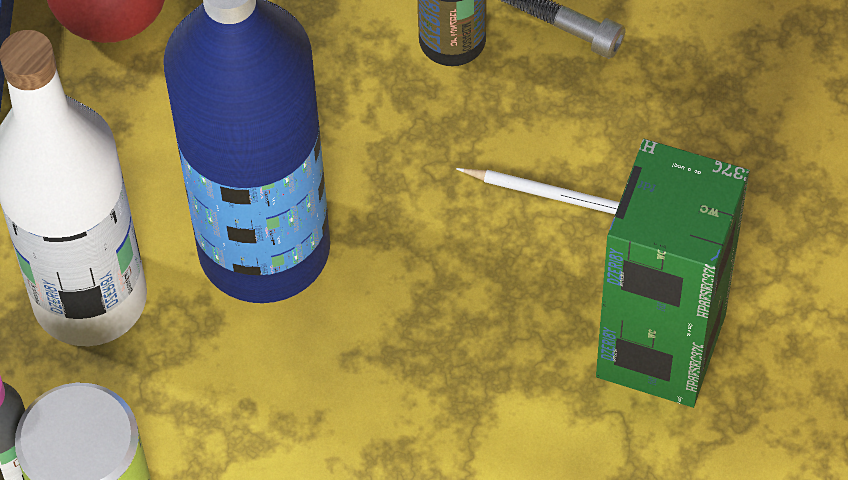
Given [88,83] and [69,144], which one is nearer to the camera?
[69,144]

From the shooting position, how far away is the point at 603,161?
1959mm

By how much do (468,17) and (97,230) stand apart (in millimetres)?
317

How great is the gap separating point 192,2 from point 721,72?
1.204 feet

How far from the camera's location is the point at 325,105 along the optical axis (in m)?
1.983

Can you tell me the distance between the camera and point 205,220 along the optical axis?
6.029 feet

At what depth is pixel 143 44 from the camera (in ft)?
6.591

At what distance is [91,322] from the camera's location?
1872 millimetres

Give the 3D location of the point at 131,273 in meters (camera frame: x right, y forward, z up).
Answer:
(-0.186, 1.860, -0.021)

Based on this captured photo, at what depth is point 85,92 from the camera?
1.992 metres

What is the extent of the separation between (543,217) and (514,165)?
44 mm

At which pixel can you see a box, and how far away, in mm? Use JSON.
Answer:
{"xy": [669, 271], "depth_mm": 1724}

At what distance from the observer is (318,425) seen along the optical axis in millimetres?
1872

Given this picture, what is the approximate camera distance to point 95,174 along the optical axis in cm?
173.8

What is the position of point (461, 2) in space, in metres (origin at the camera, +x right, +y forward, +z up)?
(0.025, 1.927, 0.156)

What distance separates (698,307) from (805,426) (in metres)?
0.160

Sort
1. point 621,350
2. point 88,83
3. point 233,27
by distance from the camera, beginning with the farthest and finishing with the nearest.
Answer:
1. point 88,83
2. point 621,350
3. point 233,27

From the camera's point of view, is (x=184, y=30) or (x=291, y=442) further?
(x=291, y=442)
